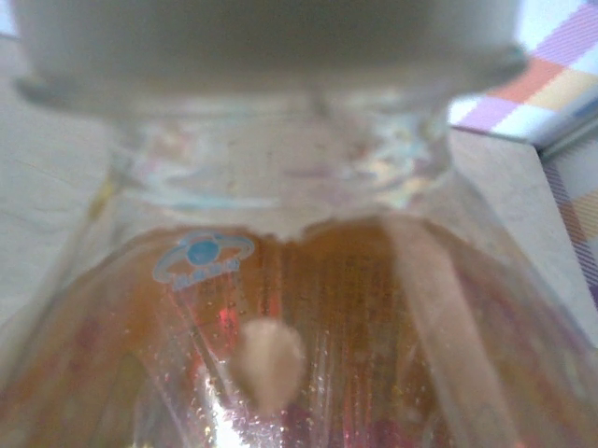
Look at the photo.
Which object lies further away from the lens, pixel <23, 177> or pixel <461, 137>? It's pixel <461, 137>.
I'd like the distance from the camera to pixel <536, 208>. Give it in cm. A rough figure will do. The camera is 68 centimetres from pixel <536, 208>.
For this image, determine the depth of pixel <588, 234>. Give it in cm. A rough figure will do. Depth: 71 centimetres.
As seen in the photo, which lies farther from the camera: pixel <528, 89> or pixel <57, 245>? That's pixel <528, 89>.
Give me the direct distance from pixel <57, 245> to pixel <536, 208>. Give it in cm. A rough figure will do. Roughly 77 centimetres.
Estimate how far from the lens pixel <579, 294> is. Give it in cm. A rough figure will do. Approximately 63 centimetres.
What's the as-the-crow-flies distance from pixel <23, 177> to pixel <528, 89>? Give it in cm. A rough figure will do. Close to 77 centimetres.
